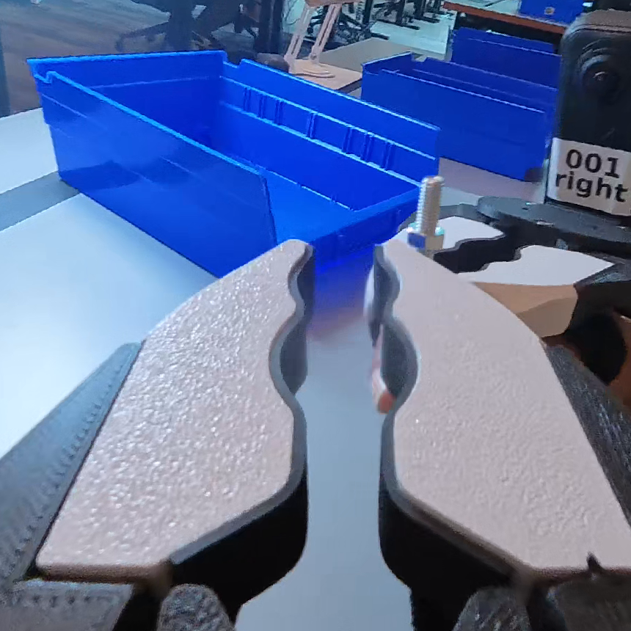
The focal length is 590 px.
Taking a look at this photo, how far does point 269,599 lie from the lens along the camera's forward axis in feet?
0.818

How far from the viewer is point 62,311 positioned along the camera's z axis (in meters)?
0.389

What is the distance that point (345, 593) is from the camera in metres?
0.254

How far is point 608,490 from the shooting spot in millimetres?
71

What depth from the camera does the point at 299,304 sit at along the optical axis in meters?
0.111

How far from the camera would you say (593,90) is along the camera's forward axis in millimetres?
229

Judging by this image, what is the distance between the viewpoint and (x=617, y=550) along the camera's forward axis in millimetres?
65
